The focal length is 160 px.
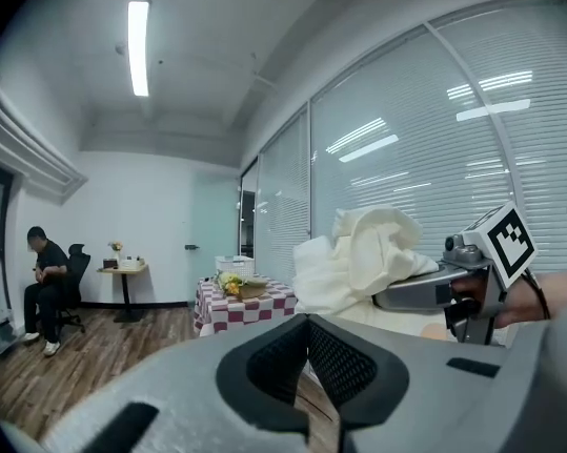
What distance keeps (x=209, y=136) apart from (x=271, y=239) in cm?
256.8

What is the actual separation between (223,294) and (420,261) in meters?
1.070

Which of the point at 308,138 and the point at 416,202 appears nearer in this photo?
the point at 416,202

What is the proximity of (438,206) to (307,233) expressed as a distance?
831mm

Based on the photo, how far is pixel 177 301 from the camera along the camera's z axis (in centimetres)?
226.9

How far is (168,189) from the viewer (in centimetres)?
235.7

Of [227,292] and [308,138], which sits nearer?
[227,292]

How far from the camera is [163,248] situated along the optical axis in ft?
7.418

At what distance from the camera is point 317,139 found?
1140mm

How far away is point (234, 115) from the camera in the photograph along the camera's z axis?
2730 mm

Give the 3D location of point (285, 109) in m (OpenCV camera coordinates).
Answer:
(-0.009, -1.353, 1.631)

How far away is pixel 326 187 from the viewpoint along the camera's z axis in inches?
40.31

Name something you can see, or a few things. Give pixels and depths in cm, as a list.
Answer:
- basket (234, 267): 110.3 cm

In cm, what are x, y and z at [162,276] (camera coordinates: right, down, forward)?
(-196.6, 77.1, 220.9)

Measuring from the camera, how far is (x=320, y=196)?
3.517 ft

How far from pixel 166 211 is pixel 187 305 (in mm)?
1565

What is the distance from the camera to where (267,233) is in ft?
5.763

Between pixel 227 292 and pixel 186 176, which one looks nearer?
pixel 227 292
